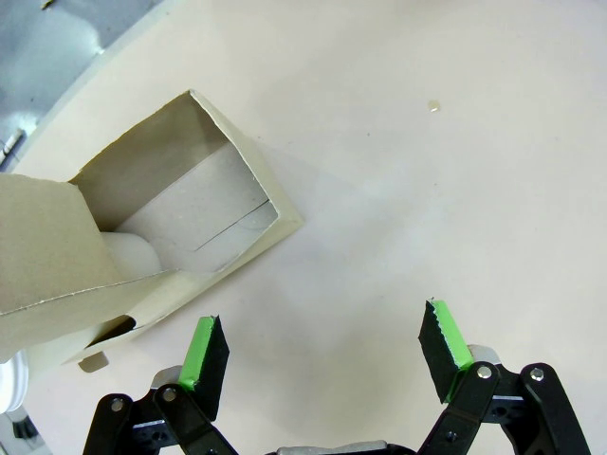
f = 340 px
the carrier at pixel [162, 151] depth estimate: 20.3 centimetres.
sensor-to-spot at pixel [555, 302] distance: 20.9 centimetres.
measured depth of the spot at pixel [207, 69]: 25.6 centimetres.
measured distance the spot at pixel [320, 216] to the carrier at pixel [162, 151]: 11.4 centimetres.
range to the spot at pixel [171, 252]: 25.0 centimetres.
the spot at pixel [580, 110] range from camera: 21.1 centimetres.
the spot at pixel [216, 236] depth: 24.6 centimetres.
